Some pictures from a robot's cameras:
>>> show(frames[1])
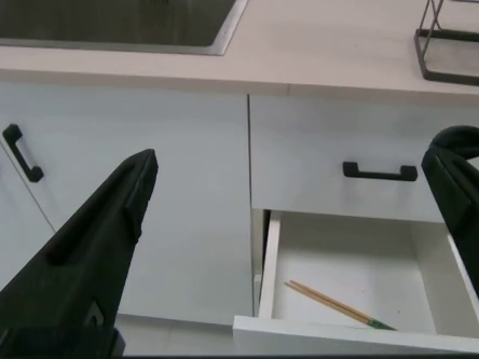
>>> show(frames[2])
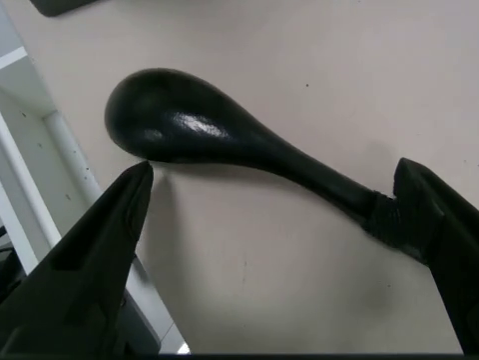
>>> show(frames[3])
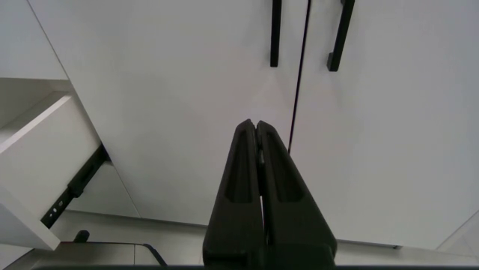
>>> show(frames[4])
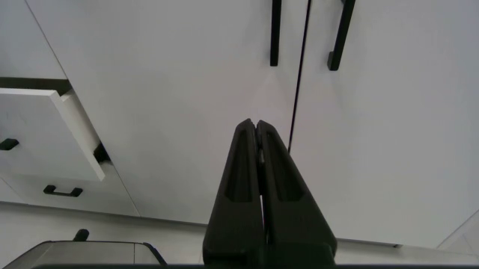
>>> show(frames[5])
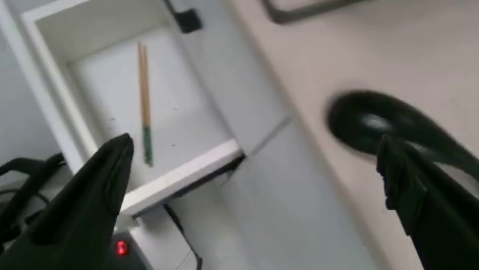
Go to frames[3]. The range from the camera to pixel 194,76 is 38.6 cm.
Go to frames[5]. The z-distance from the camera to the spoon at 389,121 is 18.3 cm.
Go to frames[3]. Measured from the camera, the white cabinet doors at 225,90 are 39.8 cm away.
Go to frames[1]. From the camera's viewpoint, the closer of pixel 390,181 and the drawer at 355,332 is the drawer at 355,332.
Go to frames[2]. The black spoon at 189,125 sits 11.2 cm from the camera.
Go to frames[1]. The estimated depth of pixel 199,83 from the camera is 42.4 cm.
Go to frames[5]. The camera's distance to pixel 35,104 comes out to 93.9 cm.
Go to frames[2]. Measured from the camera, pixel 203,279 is 12.3 cm away.
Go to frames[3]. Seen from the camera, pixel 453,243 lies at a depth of 60.9 cm.
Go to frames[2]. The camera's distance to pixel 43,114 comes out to 60.0 cm.
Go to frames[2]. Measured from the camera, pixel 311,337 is 11.6 cm away.
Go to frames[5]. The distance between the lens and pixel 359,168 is 19.9 cm.
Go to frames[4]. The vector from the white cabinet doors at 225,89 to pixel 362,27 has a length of 21.2 cm.
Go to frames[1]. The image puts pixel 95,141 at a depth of 53.2 cm.
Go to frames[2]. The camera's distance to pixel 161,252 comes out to 12.7 cm.
